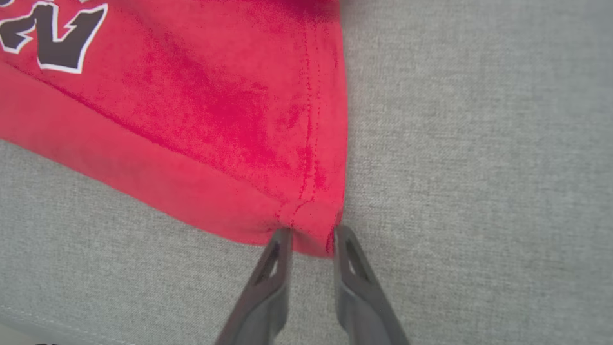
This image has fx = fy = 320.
Tell me which of the surface at column 204, row 187 and the surface at column 46, row 111 sits nearer to the lens.
Between the surface at column 46, row 111 and the surface at column 204, row 187, the nearer to the camera turns out to be the surface at column 204, row 187.

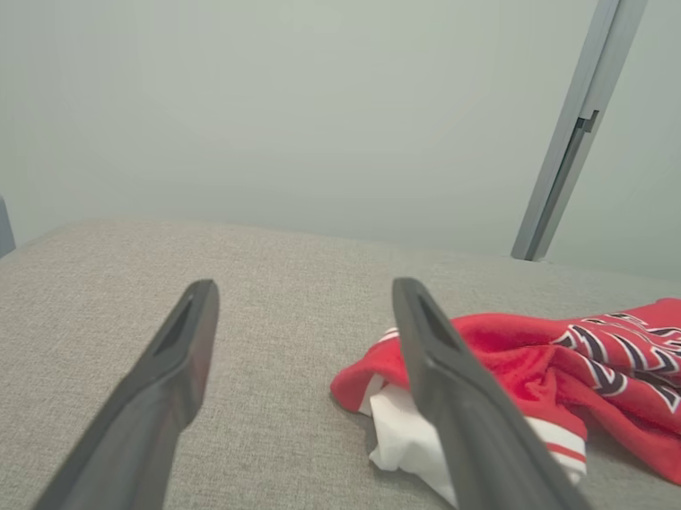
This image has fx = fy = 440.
Tell me which of the surface at column 544, row 484 and the surface at column 282, row 298 sits nearer to the lens.
Between the surface at column 282, row 298 and the surface at column 544, row 484, the nearer to the camera turns out to be the surface at column 544, row 484.

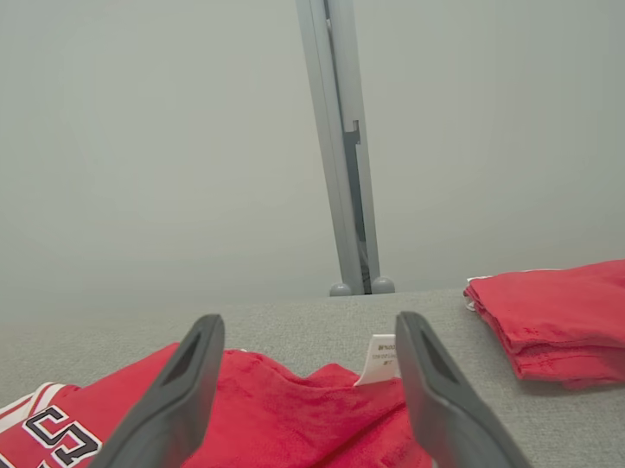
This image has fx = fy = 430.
Tell me which of the surface at column 335, row 249 and the surface at column 225, row 460 sits nearer to the lens.
Between the surface at column 225, row 460 and the surface at column 335, row 249, the nearer to the camera turns out to be the surface at column 225, row 460.

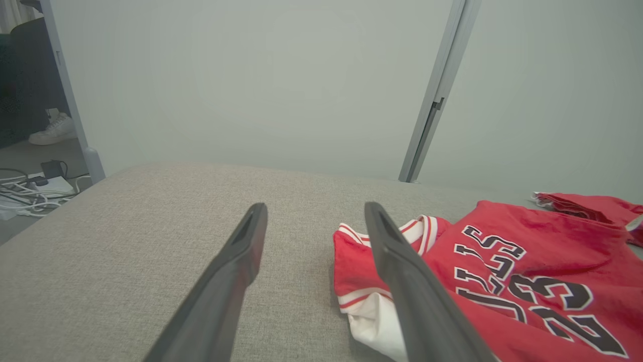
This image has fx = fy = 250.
Tell me which of the surface at column 555, row 195 and the surface at column 557, row 332 sits nearer to the lens.
Between the surface at column 557, row 332 and the surface at column 555, row 195, the nearer to the camera turns out to be the surface at column 557, row 332.

